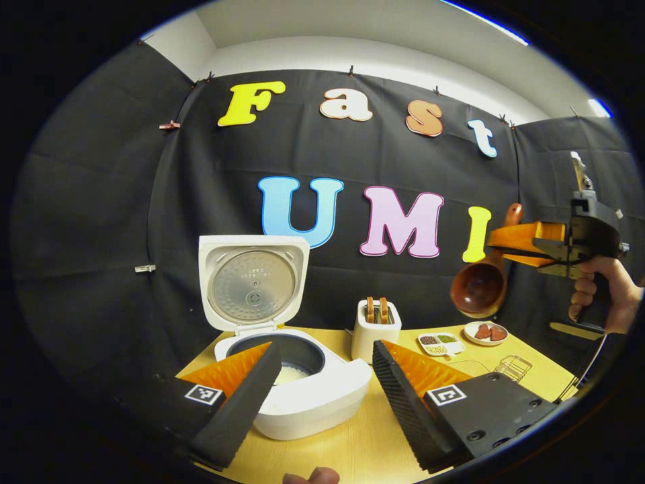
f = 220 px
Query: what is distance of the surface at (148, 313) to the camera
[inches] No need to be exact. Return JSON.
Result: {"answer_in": 26}
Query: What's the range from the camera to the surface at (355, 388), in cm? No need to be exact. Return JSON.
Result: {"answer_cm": 25}
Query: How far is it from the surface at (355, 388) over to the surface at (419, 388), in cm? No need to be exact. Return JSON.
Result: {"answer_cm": 25}
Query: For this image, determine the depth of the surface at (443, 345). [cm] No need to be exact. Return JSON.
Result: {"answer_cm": 59}
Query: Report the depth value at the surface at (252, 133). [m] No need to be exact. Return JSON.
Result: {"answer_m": 0.77}
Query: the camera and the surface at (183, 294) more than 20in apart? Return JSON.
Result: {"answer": true}
